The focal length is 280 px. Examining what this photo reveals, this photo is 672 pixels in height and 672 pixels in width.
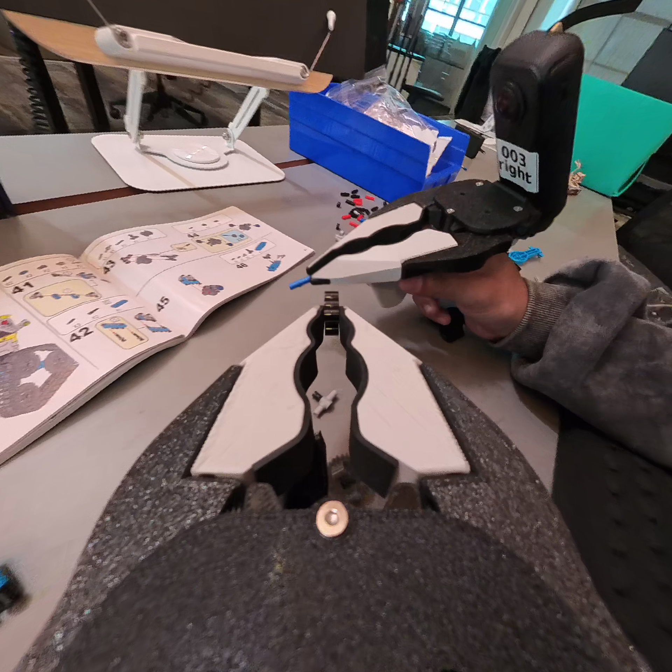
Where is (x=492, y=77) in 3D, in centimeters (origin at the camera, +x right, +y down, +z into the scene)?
(9.1, -15.1, 16.4)

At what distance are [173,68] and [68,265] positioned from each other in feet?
0.701

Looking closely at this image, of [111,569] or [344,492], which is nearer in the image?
[111,569]

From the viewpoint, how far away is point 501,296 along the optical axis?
0.728ft

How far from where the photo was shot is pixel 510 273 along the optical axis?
22.4cm

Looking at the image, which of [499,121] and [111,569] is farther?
[499,121]

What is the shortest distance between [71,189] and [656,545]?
0.588 m

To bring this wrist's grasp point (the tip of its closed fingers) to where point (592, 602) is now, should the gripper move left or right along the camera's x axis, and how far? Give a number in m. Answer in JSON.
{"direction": "right", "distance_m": 0.041}

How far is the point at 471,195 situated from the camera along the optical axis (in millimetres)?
211

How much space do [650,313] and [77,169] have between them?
1.997 feet

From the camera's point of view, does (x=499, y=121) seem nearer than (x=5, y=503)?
No

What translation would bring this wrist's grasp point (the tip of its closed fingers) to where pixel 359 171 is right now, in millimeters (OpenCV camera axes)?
(41, -273, 341)

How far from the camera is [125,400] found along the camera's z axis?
0.592ft

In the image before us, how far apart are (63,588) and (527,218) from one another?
318 millimetres

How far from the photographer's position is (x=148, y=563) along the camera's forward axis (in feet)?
0.150

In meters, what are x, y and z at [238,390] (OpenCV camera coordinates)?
(-0.029, 0.016, 0.084)

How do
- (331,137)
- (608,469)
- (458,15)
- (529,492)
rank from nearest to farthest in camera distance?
1. (529,492)
2. (608,469)
3. (331,137)
4. (458,15)

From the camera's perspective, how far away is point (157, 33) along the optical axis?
0.252 metres

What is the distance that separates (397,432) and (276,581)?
1.57 inches

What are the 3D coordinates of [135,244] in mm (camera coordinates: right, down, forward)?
(-178, -81, 250)

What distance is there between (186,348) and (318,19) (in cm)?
42.6

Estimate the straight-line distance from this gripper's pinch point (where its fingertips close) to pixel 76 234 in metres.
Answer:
0.280

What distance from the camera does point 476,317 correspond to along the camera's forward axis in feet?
0.773

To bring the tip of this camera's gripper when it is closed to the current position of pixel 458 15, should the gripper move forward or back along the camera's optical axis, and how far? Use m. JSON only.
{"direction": "forward", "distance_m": 4.316}

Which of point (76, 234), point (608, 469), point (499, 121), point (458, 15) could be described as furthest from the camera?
point (458, 15)

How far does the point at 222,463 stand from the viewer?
65 millimetres

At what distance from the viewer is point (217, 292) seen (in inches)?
9.44
